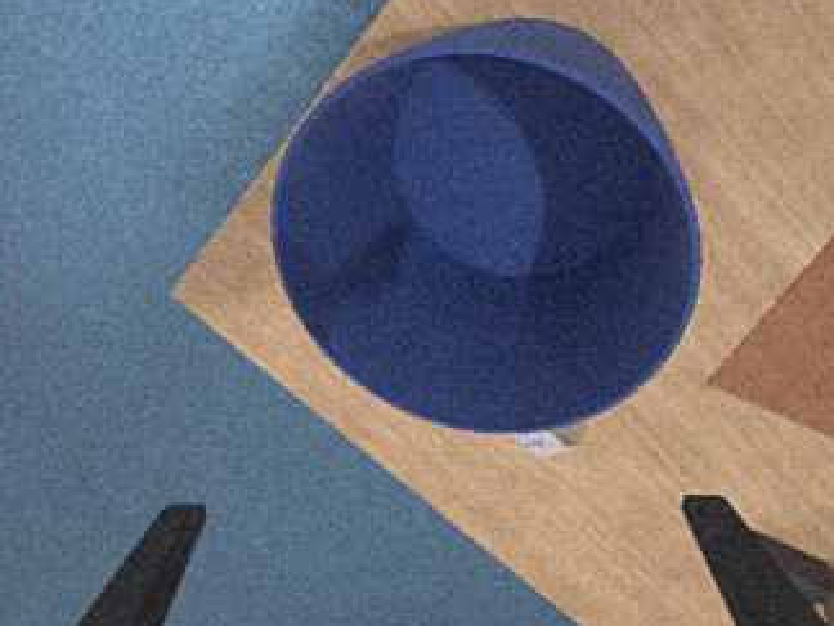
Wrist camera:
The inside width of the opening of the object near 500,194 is 18.8 cm.
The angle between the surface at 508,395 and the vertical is 4 deg.
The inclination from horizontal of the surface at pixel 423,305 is 84 deg.
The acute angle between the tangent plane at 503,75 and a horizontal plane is 0 deg.
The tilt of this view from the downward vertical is 37 deg.
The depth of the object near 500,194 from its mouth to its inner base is 14.2 cm.
